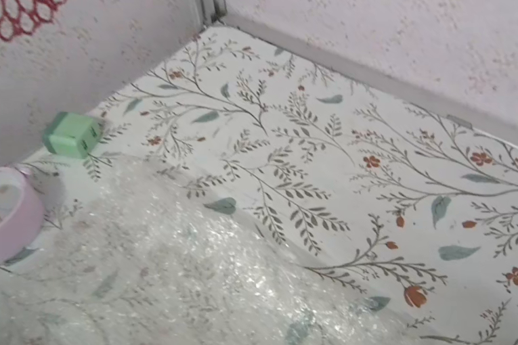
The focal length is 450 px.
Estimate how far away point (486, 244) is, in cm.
35.1
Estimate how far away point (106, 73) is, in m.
0.60
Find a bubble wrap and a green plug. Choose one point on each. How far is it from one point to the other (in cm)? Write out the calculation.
Bubble wrap: at (156, 317), depth ~ 35.4 cm
Green plug: at (74, 131), depth ~ 47.4 cm
Offset in the image plane ~ 18.0 cm
Depth offset = 47.4 - 35.4 = 12.0 cm
Total distance = sqrt(offset in the image plane**2 + depth offset**2) = sqrt(18.0**2 + 12.0**2) = 21.6 cm
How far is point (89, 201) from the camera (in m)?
0.44
